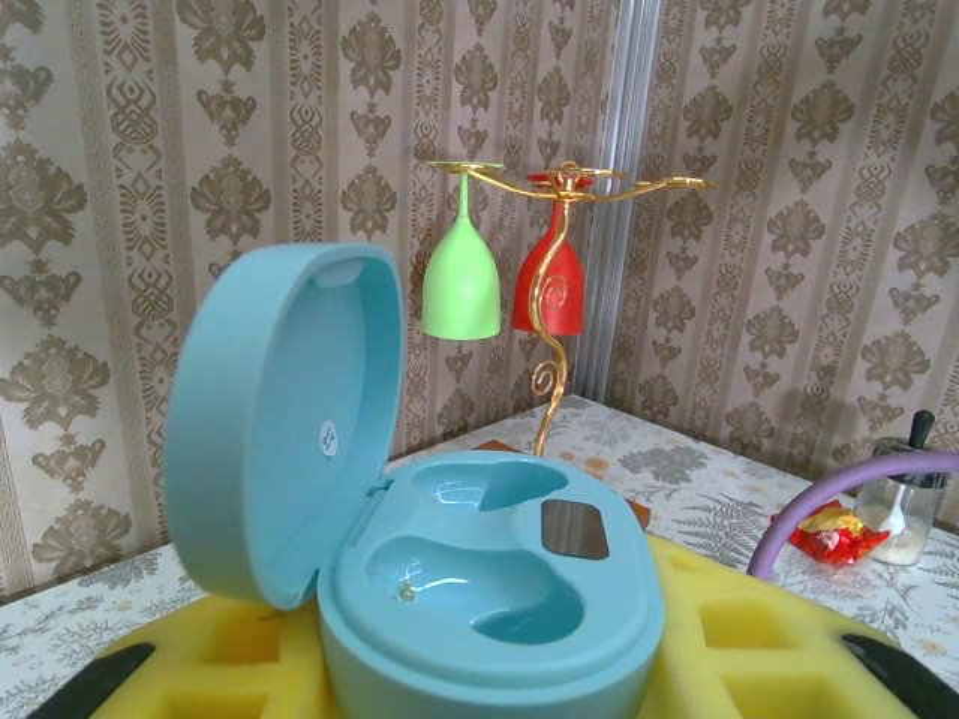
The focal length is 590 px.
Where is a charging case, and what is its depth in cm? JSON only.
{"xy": [502, 601], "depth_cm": 6.9}
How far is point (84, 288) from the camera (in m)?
0.432
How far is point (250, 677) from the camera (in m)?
0.056
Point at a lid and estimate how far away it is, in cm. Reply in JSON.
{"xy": [277, 421], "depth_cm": 6.9}
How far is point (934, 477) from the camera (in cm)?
52.9
